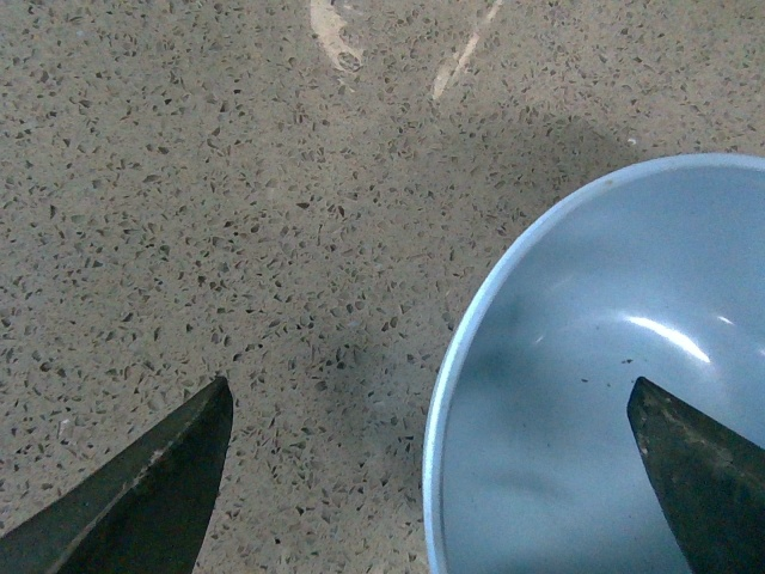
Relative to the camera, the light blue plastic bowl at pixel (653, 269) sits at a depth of 13.6 centimetres.
